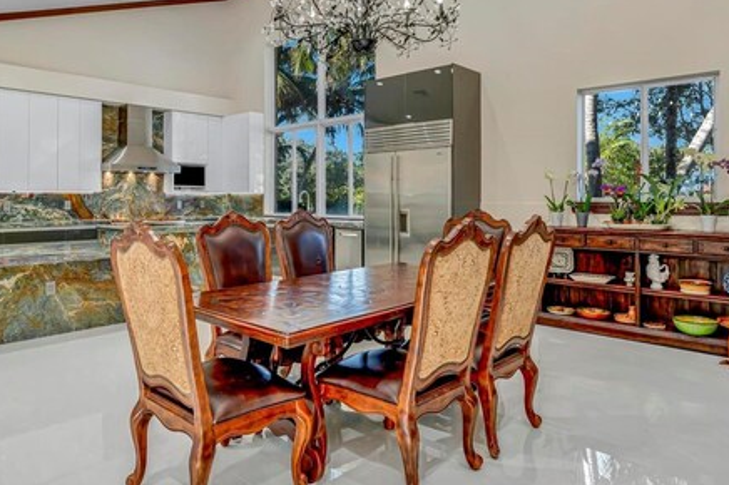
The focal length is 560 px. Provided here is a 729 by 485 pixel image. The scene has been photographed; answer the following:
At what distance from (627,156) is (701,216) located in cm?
89

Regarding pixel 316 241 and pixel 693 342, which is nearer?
pixel 316 241

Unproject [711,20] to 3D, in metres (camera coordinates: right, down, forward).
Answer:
(2.72, -1.76, 4.70)

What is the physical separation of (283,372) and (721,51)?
4.21 meters

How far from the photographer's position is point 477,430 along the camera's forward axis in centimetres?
291

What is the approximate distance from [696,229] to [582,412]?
2.32m

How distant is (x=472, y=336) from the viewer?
239cm

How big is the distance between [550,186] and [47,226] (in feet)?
18.7

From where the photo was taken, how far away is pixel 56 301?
14.7 feet

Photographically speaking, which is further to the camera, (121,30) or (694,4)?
(121,30)

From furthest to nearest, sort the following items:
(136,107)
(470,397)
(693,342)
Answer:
1. (136,107)
2. (693,342)
3. (470,397)

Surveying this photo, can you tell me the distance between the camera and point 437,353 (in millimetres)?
2217

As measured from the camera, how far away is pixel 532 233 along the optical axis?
2658mm

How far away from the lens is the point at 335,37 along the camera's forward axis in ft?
10.6

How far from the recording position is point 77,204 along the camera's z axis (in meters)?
6.95

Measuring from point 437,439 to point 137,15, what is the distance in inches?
288

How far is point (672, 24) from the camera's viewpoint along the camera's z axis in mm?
4856

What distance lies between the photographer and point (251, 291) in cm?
275

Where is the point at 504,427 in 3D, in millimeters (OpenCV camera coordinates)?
(697, 939, 2960)

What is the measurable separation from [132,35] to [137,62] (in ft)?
1.24

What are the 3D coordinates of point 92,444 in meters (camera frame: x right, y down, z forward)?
(-1.29, 0.96, 2.54)

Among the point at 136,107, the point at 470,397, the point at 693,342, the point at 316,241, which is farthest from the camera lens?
the point at 136,107

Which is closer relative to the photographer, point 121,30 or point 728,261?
point 728,261
